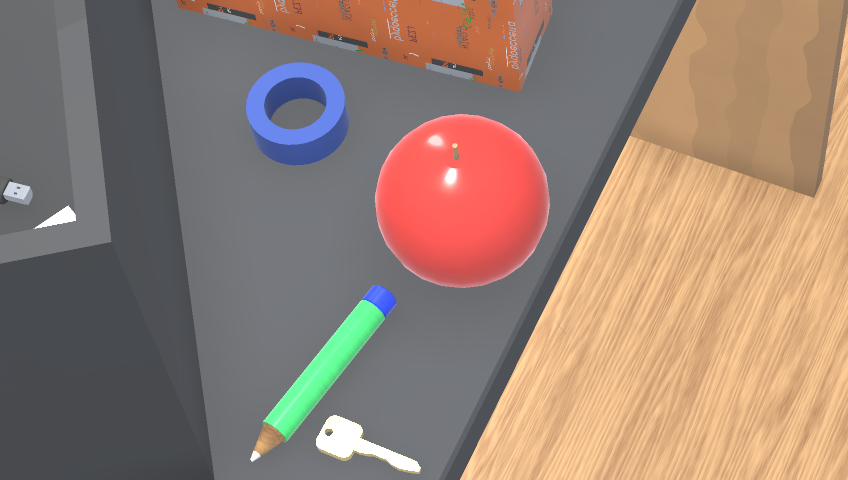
Seen from the camera, the marker at [324, 369] lies at a depth of 37.2 inches.
The camera is separated from the key at [354, 443] by 36.9 inches.
Of the surface at [23, 120] and the surface at [85, 40], the one nearer the lens is the surface at [85, 40].
The estimated distance from the key at [354, 443] to the marker at [324, 369] is 1.5 inches.
Between the surface at [515, 129] and the surface at [58, 159], the distance is 9.2 inches.
